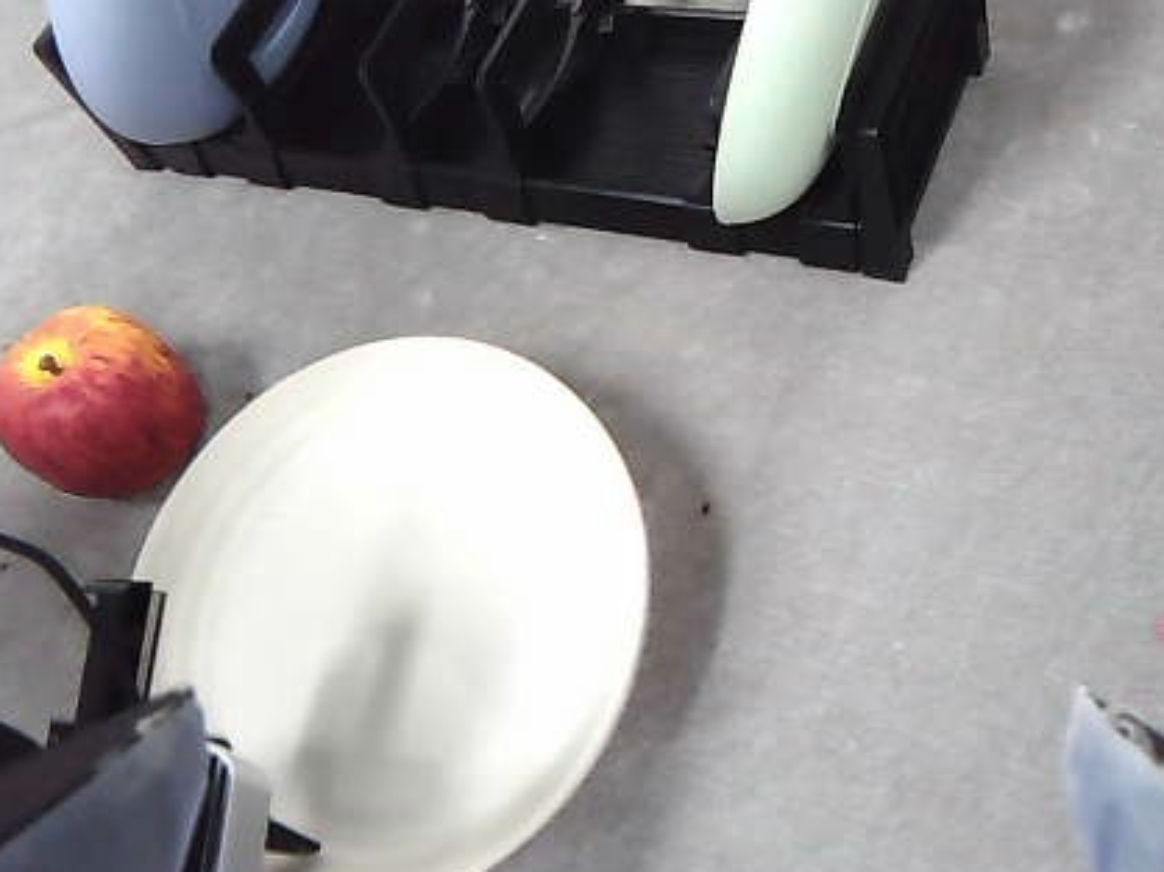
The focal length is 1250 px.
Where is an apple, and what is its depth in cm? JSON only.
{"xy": [96, 402], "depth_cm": 47.7}
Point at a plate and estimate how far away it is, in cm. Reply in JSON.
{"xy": [399, 561], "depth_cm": 47.3}
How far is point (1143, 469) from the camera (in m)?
0.41
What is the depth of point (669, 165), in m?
0.53
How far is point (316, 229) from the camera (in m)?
0.57
